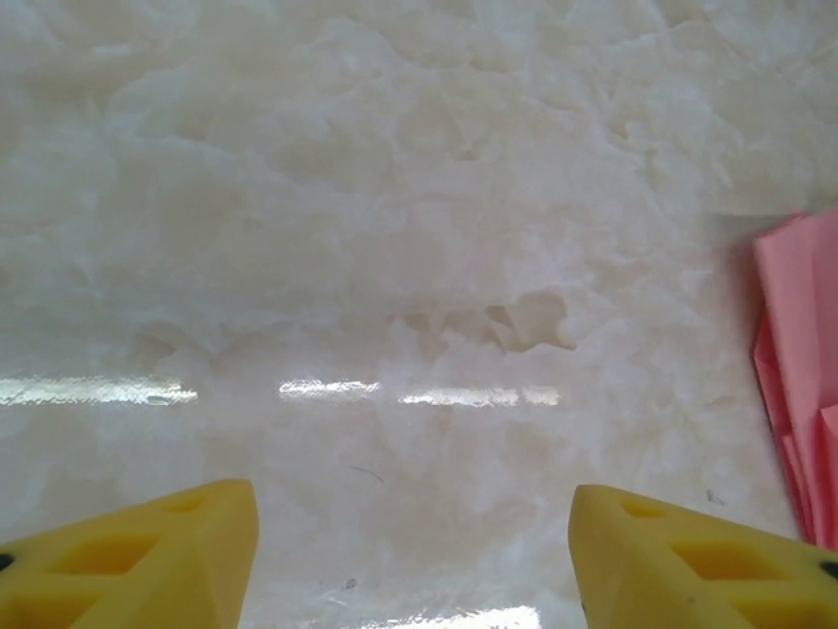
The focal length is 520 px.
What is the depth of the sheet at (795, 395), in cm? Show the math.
Actual size ≈ 15.2 cm
Endpoints: (795, 220), (795, 511)
Apparent size = 511 − 220 = 291 px
Distance from the camera = focal length × actual size ÷ apparent size = 520 × 15.2 ÷ 291 = 27.2 cm
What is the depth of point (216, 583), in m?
0.077
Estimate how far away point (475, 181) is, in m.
0.224
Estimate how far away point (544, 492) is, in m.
0.219
